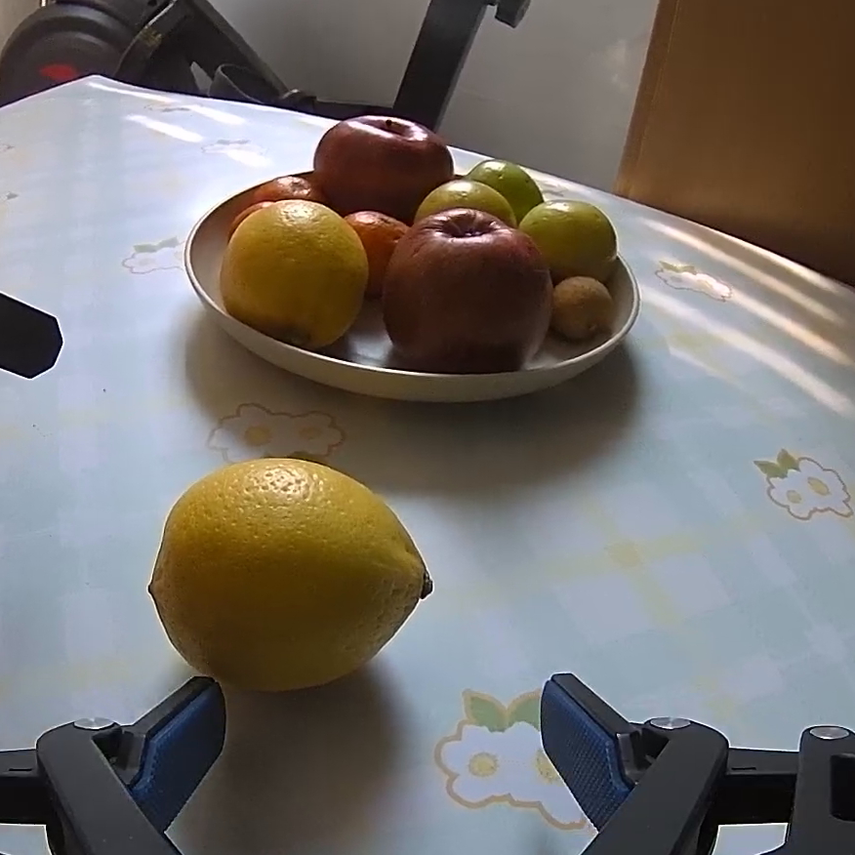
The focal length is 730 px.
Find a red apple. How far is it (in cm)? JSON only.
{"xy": [468, 285], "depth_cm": 23.7}
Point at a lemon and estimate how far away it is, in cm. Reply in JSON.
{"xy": [283, 576], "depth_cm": 15.2}
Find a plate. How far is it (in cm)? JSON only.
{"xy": [365, 369], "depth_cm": 23.7}
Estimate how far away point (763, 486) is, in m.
0.256
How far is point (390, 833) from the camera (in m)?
0.161
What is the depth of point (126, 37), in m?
0.854
